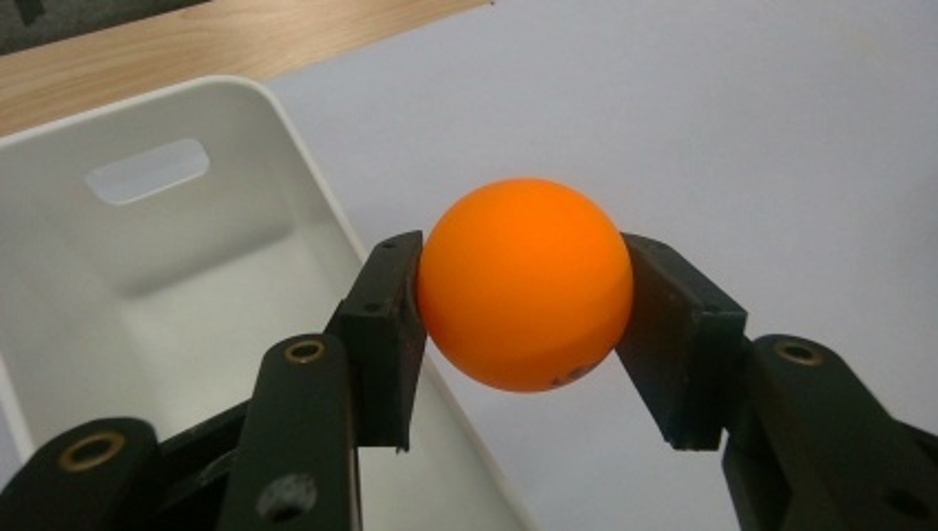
which nearer the white plastic bin at (180, 253) vs the orange ball at (525, 266): the orange ball
width across the orange ball at (525, 266): 0.04 m
